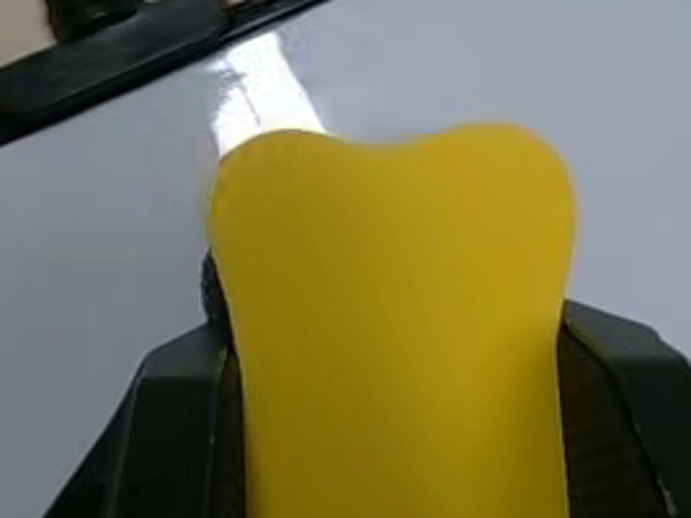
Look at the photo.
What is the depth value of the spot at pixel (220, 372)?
about 82 mm
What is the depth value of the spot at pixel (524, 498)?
about 86 mm
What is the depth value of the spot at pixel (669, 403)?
about 78 mm
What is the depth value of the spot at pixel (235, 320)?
about 89 mm
